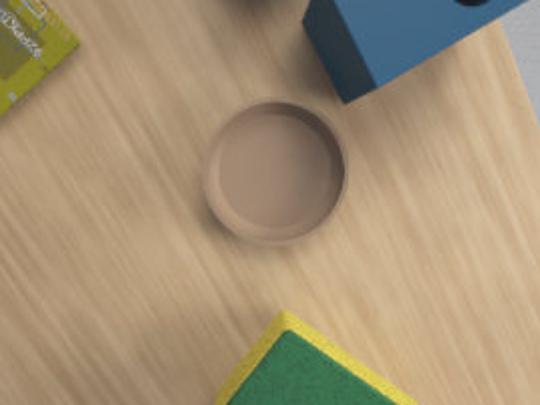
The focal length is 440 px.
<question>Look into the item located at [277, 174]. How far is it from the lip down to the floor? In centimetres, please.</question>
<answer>1.1</answer>
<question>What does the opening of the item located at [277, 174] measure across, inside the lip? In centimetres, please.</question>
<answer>7.3</answer>
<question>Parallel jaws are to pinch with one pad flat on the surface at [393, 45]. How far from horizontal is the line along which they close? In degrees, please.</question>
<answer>90</answer>
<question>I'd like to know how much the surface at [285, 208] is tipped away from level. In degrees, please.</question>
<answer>0</answer>
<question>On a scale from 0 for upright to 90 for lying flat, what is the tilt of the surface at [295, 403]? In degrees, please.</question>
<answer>90</answer>
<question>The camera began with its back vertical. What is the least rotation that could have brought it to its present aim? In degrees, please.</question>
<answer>83</answer>
